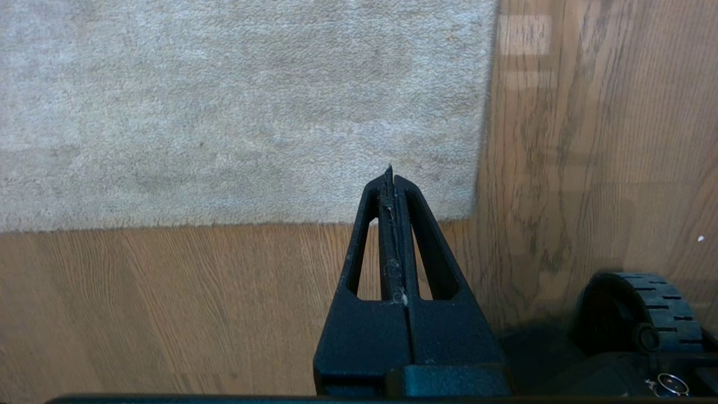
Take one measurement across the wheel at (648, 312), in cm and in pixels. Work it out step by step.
Real span ≈ 14.5 cm
Edge pixels: (577, 314), (692, 311)
Span in the image = √((692 - 577)² + (314 - 311)²) = 115 px
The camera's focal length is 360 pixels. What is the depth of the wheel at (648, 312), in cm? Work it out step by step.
Depth = focal length · real span / span in the image = 360 · 14.5 / 115 = 45.4 cm
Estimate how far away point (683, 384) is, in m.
0.33
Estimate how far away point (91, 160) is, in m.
0.47
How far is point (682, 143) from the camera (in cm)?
43.9
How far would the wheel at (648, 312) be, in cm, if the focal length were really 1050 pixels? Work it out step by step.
Depth = focal length · real span / span in the image = 1050 · 14.5 / 115 = 132.4 cm
